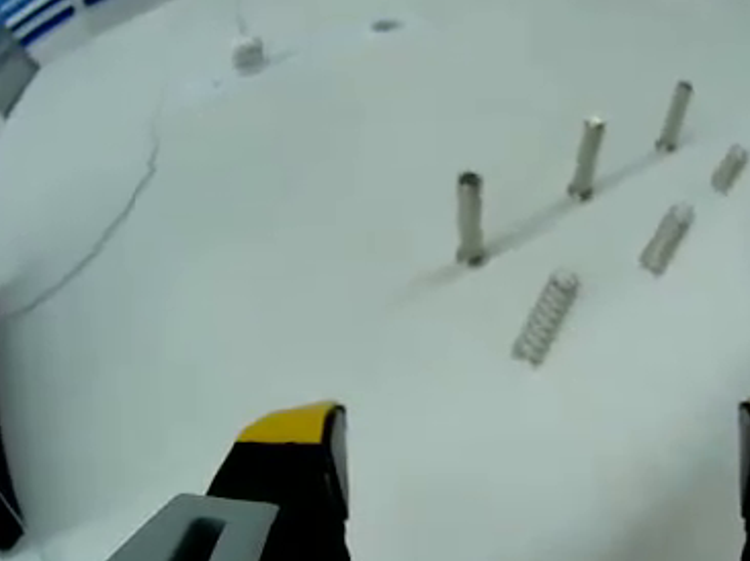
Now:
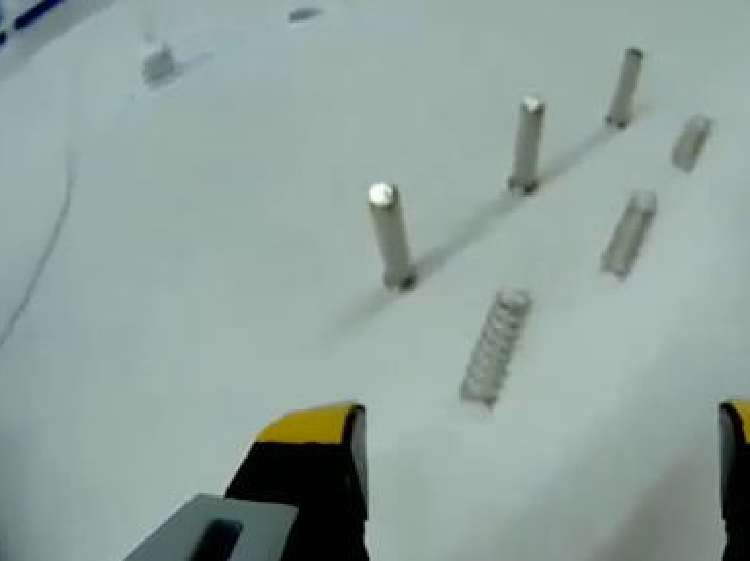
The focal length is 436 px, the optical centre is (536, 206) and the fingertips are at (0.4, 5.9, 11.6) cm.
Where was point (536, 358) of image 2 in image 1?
[579, 333]
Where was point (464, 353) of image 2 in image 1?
[519, 320]
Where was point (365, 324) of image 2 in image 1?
[434, 293]
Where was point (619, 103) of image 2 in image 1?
[669, 129]
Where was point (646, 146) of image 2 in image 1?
[689, 168]
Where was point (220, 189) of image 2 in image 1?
[307, 169]
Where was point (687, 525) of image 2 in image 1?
[708, 517]
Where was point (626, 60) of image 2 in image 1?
[676, 91]
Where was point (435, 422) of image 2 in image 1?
[488, 376]
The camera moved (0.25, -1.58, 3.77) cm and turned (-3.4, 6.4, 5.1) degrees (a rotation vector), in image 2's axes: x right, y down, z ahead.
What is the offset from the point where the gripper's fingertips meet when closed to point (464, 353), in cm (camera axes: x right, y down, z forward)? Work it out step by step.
Same point in image 1: (519, 320)
Lens distortion: small
With the camera's turn undone = (519, 320) rotated by (3.4, -6.4, -5.1) degrees = (480, 297)
Parallax in y = 297 - 353 = -56 px
Pixels from centre = 297 - 206 = 91 px
Depth = (focal length * move down - pixels from centre * move ahead) / parallax = (436 * (-1.58) - 91 * 3.77) / (-56) = (-688.88 - 343.07) / (-56) = -1031.95 / (-56) = 18.4 cm
Right of the camera ≈ -3.2 cm
Down from the camera ≈ 6.5 cm
Offset = (right, down, depth) - fingertips = (-3.2, 6.5, 18.4) - (0.4, 5.9, 11.6) = (-3.6, 0.6, 6.8) cm
Is that point where the fingertips would close? no
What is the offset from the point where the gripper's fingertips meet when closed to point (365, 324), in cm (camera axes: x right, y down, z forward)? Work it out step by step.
Same point in image 1: (434, 293)
Lens distortion: too large to triangulate
Estimated depth ≈ 17.9 cm
Right of the camera ≈ -7.6 cm
Down from the camera ≈ 5.3 cm
Offset = (right, down, depth) - fingertips = (-7.6, 5.3, 17.9) - (0.4, 5.9, 11.6) = (-8.0, -0.6, 6.3) cm
Is that point where the fingertips would close? no
